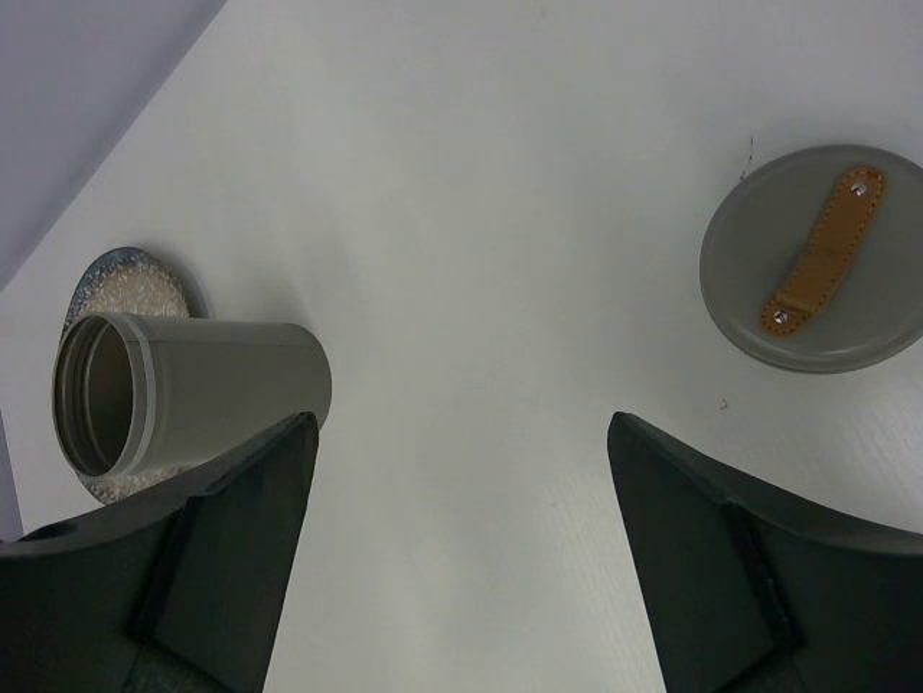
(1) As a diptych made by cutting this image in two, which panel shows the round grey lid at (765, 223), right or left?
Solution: Right
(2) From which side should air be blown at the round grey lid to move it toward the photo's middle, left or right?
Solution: Right
